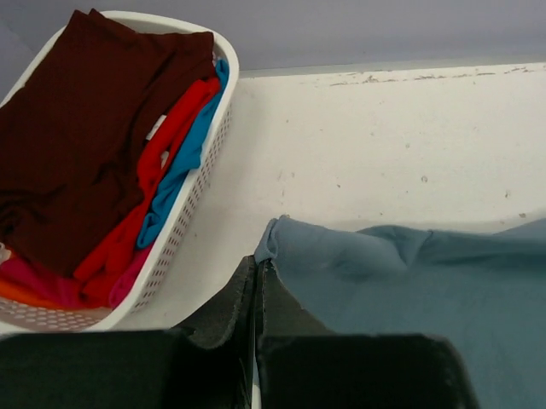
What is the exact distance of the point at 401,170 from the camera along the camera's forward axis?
1.270ft

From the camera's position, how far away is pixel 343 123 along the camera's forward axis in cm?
41.6

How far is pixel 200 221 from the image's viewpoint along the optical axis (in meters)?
0.386

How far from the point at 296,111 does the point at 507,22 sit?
278mm

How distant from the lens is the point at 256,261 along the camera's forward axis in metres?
0.139

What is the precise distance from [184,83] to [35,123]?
160mm

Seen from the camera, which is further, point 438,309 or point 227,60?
point 227,60

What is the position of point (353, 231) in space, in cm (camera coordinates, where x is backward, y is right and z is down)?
(-36.7, 8.3, 2.7)

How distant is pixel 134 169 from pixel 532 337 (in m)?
0.406

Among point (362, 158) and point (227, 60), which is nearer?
point (227, 60)

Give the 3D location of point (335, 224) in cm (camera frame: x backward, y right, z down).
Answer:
(-37.1, 6.4, 1.9)

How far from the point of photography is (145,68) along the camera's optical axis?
1.179ft

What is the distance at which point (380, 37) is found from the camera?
425 millimetres

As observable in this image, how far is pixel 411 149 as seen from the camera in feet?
1.298

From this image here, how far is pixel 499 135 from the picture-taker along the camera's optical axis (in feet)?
1.286

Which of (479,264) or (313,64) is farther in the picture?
(313,64)

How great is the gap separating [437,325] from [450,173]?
0.175 metres
